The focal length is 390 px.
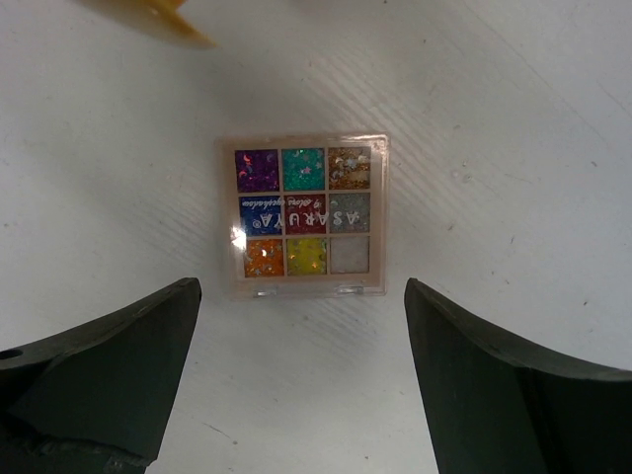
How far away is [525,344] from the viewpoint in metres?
0.08

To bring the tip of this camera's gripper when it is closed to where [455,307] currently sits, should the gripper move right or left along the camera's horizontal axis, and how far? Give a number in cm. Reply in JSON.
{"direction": "right", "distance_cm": 4.5}

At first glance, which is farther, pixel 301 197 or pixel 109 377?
pixel 301 197

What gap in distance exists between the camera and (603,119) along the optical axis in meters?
0.16

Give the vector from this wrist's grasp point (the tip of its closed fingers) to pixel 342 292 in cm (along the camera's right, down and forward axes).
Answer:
(1.8, 0.7, 3.3)

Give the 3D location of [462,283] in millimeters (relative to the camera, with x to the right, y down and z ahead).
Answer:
(69, 19, 183)

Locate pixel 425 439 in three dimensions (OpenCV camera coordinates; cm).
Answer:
(6.0, 10.8, 21.1)

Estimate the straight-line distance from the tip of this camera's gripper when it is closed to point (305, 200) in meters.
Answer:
0.04

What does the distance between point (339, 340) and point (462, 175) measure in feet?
0.32

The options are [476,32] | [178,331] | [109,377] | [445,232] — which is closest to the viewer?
[109,377]

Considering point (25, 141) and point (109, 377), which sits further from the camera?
point (25, 141)

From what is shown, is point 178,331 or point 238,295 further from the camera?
point 238,295

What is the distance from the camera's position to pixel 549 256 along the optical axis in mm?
180

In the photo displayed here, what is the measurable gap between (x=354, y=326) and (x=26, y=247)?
15.3cm

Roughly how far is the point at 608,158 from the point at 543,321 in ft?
0.27

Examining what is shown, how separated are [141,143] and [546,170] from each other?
0.17m

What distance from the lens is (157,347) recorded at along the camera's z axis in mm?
112

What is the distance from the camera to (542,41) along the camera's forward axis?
15.3 centimetres

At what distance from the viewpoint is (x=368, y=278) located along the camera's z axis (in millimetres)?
179

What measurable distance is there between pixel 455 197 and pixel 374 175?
3.8 cm

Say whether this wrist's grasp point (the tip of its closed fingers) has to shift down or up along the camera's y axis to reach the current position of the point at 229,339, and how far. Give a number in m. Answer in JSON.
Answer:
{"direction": "down", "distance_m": 0.030}

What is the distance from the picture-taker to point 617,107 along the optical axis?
0.16 m

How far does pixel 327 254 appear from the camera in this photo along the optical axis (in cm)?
17.4

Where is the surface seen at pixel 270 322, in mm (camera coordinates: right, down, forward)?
(-22, 38, 186)

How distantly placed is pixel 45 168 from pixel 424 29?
0.16 meters

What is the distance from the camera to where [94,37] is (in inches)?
5.76

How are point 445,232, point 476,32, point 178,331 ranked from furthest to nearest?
point 445,232, point 476,32, point 178,331
